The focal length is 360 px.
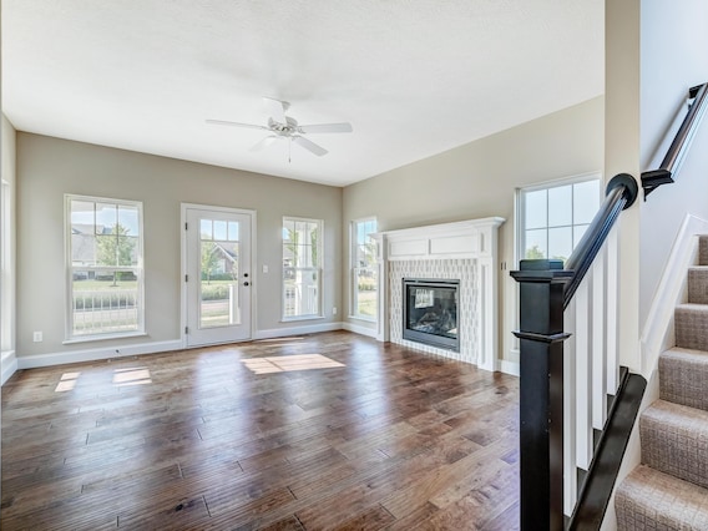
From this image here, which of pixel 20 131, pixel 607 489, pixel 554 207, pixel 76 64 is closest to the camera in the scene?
pixel 607 489

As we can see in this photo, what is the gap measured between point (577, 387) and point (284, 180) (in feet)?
18.6

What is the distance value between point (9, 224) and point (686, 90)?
19.6ft

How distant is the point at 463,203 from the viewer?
4485 millimetres

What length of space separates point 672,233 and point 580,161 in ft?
6.43

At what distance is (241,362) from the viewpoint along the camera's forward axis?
176 inches

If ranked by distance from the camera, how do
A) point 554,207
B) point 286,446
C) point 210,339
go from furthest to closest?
point 210,339 → point 554,207 → point 286,446

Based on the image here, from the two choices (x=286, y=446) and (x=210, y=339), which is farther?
(x=210, y=339)

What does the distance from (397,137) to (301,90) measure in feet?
4.81

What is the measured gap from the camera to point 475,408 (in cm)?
291

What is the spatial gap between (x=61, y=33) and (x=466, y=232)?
13.0ft

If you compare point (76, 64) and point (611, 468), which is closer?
point (611, 468)

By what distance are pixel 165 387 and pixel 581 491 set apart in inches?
141

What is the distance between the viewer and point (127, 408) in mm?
3066

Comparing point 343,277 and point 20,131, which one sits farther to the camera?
point 343,277

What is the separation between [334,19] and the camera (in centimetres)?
226

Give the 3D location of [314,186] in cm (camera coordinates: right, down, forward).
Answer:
(-69, -142, 649)

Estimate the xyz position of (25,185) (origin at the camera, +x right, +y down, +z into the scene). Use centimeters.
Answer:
(-378, -93, 434)

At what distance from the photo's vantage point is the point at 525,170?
3.76 metres

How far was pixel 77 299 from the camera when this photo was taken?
4.66 meters

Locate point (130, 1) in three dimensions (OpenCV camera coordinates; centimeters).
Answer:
(-131, -155, 218)

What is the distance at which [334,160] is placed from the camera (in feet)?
16.9

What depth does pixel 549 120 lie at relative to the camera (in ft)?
11.5
